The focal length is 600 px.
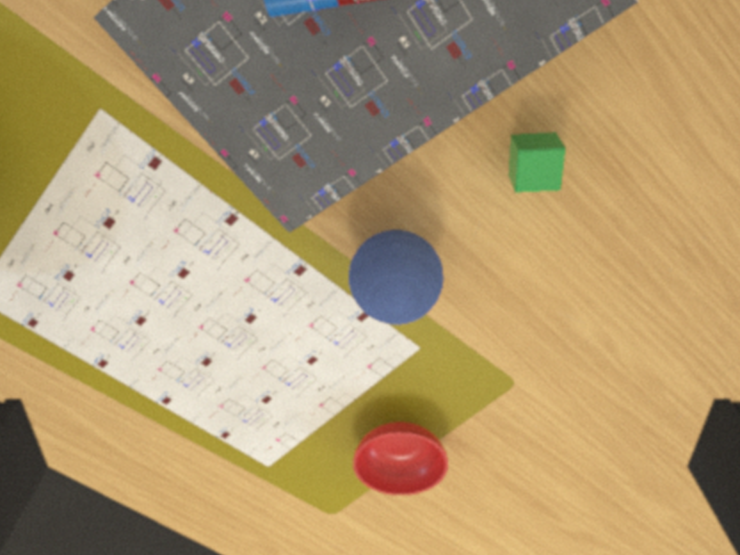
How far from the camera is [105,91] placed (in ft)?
1.275

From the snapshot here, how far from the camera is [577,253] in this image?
44.6 cm

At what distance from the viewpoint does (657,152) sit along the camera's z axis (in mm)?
400

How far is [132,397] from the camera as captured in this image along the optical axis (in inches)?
21.40

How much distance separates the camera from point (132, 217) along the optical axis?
0.440 m

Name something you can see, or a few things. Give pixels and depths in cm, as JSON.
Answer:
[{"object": "cube", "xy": [536, 162], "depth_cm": 37.6}, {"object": "ball", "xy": [395, 276], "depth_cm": 38.9}, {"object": "book", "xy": [354, 61], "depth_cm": 34.4}, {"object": "bowl", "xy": [401, 459], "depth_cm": 57.3}]

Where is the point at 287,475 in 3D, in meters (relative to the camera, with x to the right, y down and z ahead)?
(-0.082, 0.197, 0.598)

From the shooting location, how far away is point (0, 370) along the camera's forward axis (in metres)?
0.530

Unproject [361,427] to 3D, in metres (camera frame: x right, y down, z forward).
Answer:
(-0.007, 0.139, 0.557)

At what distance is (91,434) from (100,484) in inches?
2.95

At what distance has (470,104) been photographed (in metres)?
0.356

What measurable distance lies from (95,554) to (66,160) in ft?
6.772

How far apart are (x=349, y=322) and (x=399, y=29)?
0.236 meters

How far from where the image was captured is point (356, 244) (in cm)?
44.7

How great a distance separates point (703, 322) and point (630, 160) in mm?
163
